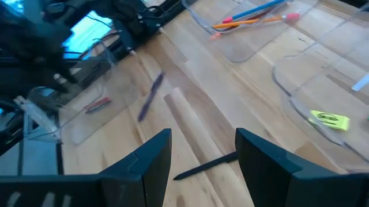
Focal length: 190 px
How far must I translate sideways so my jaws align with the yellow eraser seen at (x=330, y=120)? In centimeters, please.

21.0 centimeters right

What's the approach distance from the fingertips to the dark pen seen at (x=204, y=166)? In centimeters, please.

about 17.7 centimeters

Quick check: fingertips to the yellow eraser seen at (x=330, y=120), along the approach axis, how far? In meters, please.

about 0.165 meters

